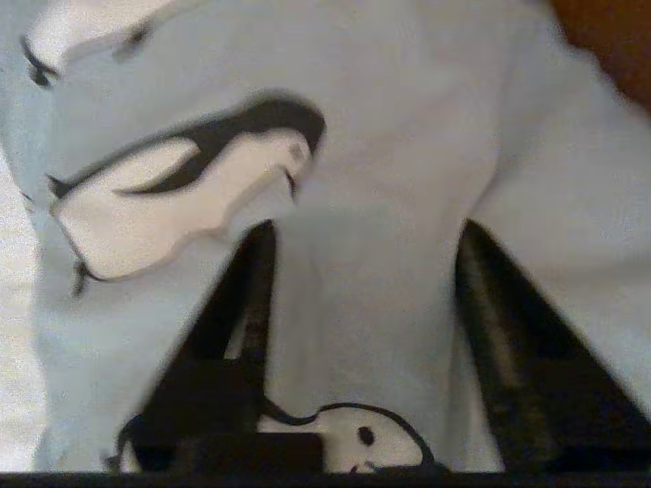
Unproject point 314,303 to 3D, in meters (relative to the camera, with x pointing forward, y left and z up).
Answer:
(0.136, 0.003, -0.019)

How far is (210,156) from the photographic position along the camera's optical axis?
0.587 ft

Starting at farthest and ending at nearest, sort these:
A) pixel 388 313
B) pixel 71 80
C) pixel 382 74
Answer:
1. pixel 71 80
2. pixel 382 74
3. pixel 388 313

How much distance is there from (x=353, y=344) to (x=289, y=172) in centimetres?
6.8

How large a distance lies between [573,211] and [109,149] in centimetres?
18.9

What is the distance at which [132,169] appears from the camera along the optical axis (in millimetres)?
188

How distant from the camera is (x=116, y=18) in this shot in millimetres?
218

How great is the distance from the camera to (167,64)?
201 mm

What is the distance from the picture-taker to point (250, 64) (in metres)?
0.187

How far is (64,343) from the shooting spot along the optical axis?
0.177 meters

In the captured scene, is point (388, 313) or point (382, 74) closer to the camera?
point (388, 313)

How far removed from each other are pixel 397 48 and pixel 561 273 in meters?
0.103

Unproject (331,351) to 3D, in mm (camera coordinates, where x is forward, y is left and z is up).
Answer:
(134, -2, -33)

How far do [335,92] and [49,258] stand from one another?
142 millimetres

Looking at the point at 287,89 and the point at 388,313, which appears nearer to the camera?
the point at 388,313

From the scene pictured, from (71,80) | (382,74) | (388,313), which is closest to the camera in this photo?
(388,313)

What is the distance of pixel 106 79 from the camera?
0.207 meters

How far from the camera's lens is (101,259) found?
18.1 cm

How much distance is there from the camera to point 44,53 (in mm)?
223

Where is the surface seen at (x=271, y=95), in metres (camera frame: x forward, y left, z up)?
(0.178, 0.022, 0.060)

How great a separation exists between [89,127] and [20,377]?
0.261 m

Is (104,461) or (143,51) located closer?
(104,461)

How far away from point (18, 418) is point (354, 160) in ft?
1.146
